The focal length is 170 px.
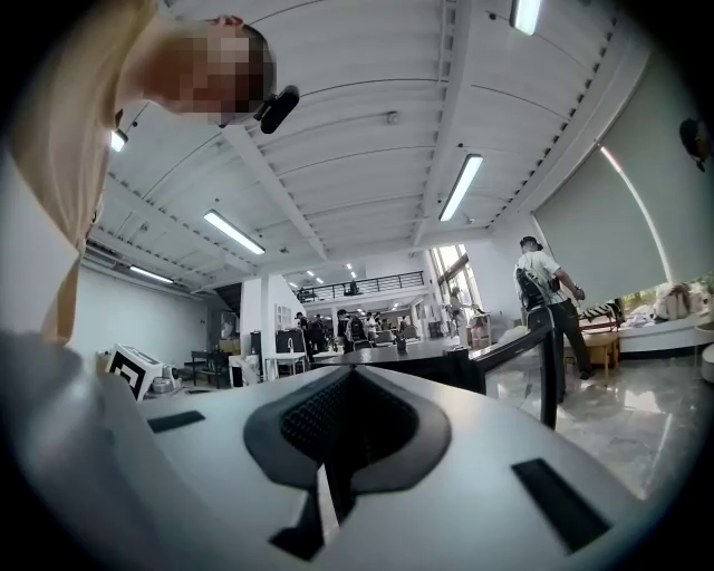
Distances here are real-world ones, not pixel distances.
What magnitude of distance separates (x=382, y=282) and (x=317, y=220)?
7.445ft

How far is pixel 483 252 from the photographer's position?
3.62 metres

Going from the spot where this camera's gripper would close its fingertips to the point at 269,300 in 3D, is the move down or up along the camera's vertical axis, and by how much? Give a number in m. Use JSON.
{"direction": "down", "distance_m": 0.221}

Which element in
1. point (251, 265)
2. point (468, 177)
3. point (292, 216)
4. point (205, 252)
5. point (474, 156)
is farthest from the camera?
point (251, 265)

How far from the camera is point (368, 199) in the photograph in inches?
93.70

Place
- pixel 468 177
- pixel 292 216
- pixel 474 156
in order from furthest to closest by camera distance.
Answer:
pixel 292 216 → pixel 468 177 → pixel 474 156

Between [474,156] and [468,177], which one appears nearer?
[474,156]

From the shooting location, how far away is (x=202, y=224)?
86.46 inches

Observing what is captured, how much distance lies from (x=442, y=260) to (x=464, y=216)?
1537mm

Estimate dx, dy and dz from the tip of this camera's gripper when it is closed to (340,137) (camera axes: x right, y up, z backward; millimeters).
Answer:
(-131, 1635, -1307)

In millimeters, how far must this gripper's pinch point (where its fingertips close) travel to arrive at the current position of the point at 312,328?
3938

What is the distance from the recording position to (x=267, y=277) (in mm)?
3877

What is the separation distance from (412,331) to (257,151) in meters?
4.33

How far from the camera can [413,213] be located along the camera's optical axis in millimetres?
2794

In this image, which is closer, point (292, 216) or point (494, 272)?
point (292, 216)

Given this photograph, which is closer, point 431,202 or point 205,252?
point 431,202

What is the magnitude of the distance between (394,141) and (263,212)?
207.4 centimetres

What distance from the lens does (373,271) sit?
172.06 inches

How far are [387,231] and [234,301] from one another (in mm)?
4780

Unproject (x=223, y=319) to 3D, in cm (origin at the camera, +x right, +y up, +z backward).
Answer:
(-389.8, -91.1, -428.6)

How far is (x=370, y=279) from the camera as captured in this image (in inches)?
170.65

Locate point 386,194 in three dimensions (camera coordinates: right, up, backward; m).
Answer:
(0.489, 1.424, -2.326)

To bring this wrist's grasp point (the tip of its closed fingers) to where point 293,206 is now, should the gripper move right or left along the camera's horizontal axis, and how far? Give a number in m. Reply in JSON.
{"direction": "left", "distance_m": 0.837}

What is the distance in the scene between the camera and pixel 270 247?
3285 mm

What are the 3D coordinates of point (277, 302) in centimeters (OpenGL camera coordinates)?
(-196.1, -35.1, -408.9)

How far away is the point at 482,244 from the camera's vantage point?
3.61m

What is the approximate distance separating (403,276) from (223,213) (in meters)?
4.03
